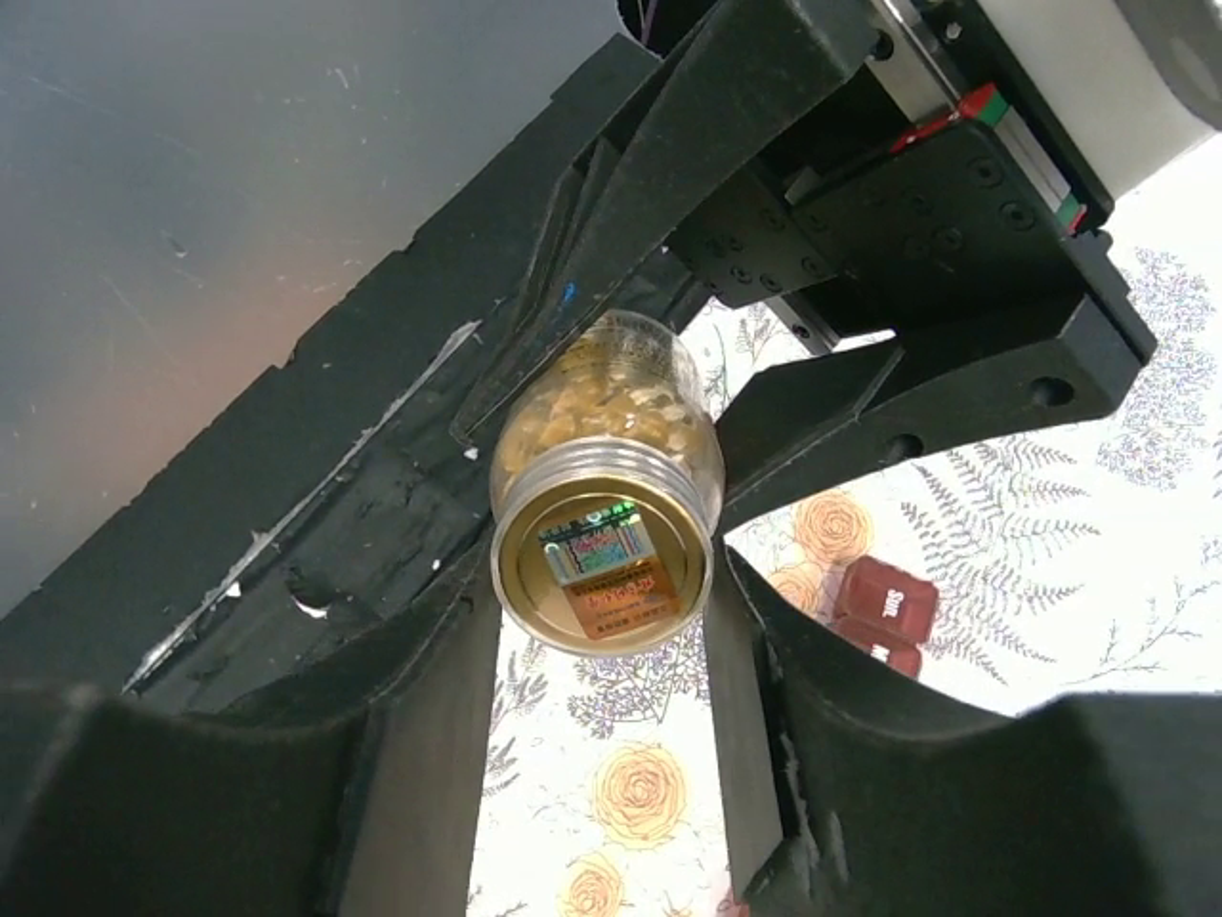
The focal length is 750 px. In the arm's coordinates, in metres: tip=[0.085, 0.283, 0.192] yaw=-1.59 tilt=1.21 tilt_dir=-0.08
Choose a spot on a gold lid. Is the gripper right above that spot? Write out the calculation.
Gold lid: at (600, 564)
Going straight down, the gripper lands at: (604, 563)
Offset right in the image ≈ -0.003 m
Offset up in the image ≈ -0.004 m
Image right, in the arm's axes = (cos(yaw), sin(yaw)) = (cos(-1.59), sin(-1.59)) = (-0.019, -1.000)
Image up, in the arm's axes = (-sin(yaw), cos(yaw)) = (1.000, -0.019)
Move = offset right * image right + offset up * image up = -0.003 * (-0.019, -1.000) + (-0.004) * (1.000, -0.019) = (-0.004, 0.003) m
Target = tip + move = (0.085, 0.283) + (-0.004, 0.003) = (0.081, 0.286) m
Length of the move = sqrt((-0.004)^2 + 0.003^2) = 0.005 m
Lined up (within 0.02 m)? 0.005 < 0.02, so yes
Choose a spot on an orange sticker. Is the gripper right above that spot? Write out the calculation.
Orange sticker: at (625, 600)
Going straight down, the gripper lands at: (604, 563)
Offset right in the image ≈ 0.002 m
Offset up in the image ≈ -0.009 m
Image right, in the arm's axes = (cos(yaw), sin(yaw)) = (cos(-1.59), sin(-1.59)) = (-0.019, -1.000)
Image up, in the arm's axes = (-sin(yaw), cos(yaw)) = (1.000, -0.019)
Move = offset right * image right + offset up * image up = 0.002 * (-0.019, -1.000) + (-0.009) * (1.000, -0.019) = (-0.009, -0.002) m
Target = tip + move = (0.085, 0.283) + (-0.009, -0.002) = (0.076, 0.281) m
Length of the move = sqrt((-0.009)^2 + (-0.002)^2) = 0.009 m
Lined up (within 0.02 m)? 0.009 < 0.02, so yes
